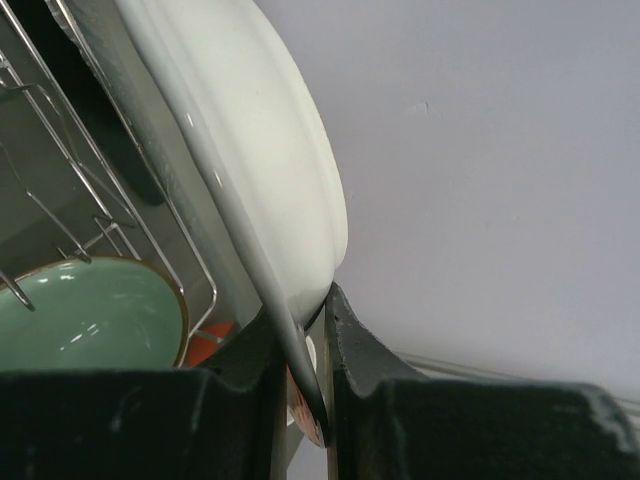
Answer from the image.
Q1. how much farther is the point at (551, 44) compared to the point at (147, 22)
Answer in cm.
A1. ~24.5 cm

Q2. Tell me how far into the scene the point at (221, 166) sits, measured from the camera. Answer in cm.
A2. ~8.2 cm

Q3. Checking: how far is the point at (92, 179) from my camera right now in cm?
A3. ~28.0 cm

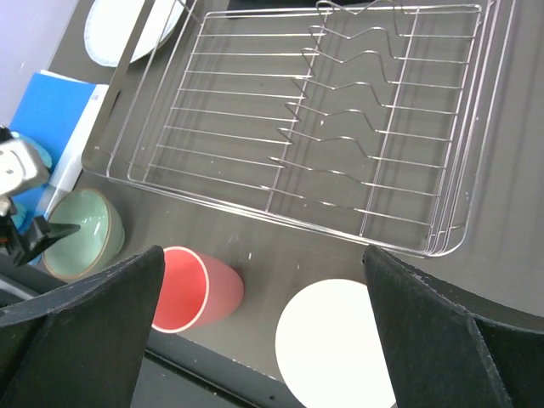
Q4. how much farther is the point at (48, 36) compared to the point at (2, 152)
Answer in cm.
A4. ~39.5 cm

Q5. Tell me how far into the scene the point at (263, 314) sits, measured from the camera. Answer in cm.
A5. ~37.6 cm

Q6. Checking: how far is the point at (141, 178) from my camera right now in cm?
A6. ~49.3 cm

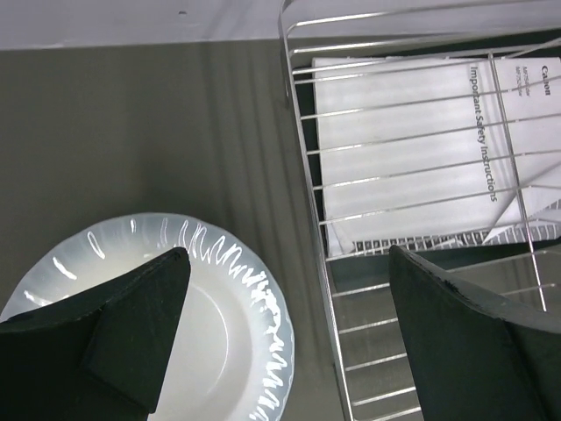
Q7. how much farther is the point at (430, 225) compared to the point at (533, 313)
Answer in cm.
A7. ~22.4 cm

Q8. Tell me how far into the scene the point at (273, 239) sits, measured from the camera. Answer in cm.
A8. ~29.7 cm

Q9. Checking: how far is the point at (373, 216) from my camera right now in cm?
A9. ~30.0 cm

